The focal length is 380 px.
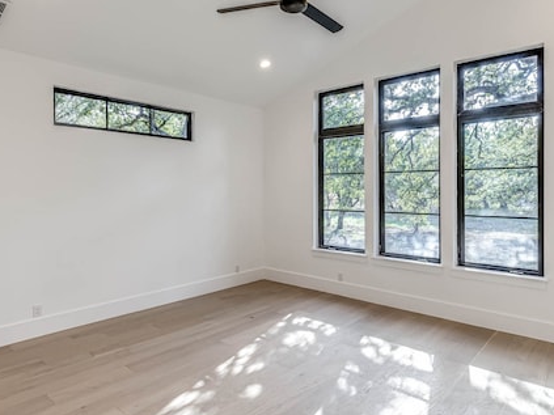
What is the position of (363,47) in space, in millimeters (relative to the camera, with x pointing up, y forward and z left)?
(2038, 4698, -1107)

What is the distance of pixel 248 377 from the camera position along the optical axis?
119 inches

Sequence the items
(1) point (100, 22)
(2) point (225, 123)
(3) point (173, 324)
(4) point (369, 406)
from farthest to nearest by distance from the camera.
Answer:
(2) point (225, 123) > (3) point (173, 324) > (1) point (100, 22) > (4) point (369, 406)

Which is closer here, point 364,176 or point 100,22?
point 100,22

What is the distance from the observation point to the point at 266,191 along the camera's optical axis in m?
6.08

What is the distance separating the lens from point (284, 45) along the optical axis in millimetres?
4466

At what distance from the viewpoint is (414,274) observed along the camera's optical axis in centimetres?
438

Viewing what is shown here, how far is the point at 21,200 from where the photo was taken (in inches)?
148

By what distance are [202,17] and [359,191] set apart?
2.79 meters

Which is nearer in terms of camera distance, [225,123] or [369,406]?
[369,406]

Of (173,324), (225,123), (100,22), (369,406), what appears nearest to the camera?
(369,406)

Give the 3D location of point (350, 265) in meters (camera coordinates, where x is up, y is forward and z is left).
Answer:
(-0.75, 5.01, -0.97)

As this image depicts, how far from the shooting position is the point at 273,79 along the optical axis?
519cm

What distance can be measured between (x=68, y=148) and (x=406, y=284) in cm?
399

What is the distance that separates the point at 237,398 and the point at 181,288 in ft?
8.39

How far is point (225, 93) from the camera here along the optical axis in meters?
5.30

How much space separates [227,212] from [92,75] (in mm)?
2457

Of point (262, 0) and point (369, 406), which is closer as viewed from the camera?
point (369, 406)

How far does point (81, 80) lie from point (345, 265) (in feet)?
12.4

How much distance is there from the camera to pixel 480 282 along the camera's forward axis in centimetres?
388

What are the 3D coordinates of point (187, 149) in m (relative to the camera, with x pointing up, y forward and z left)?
(0.77, 5.12, 1.17)

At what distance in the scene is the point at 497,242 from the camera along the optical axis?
3837 millimetres

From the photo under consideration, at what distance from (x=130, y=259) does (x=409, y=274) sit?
3247 millimetres
